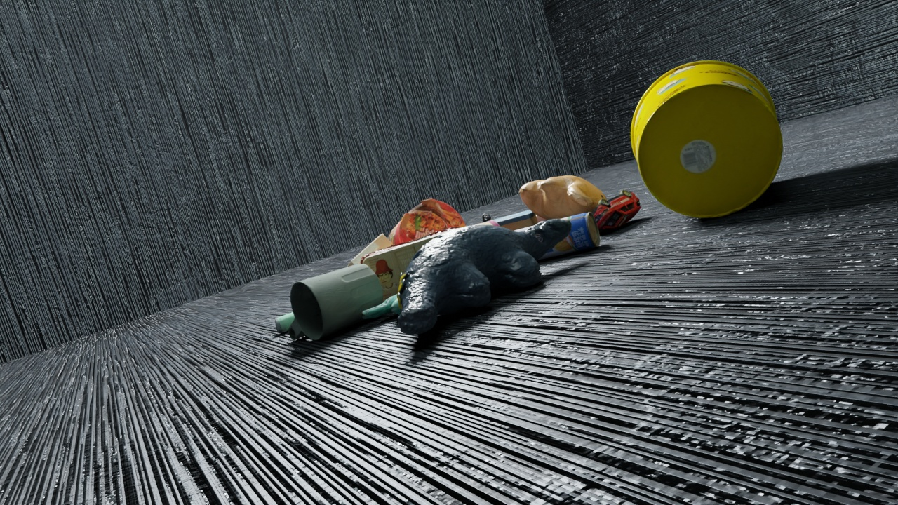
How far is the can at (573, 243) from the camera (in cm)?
97.1
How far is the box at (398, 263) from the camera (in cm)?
98.9
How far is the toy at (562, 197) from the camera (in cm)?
115.7
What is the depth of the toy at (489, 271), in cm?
79.9
